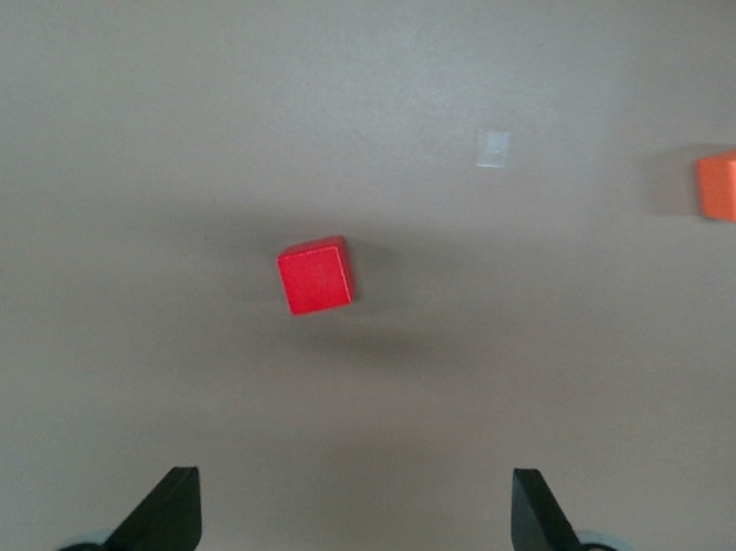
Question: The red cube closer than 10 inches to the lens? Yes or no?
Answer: no

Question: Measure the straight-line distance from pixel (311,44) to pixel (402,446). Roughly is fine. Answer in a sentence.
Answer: Measured in 3D, the distance from pixel (311,44) to pixel (402,446) is 14 inches.

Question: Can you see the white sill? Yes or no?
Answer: no

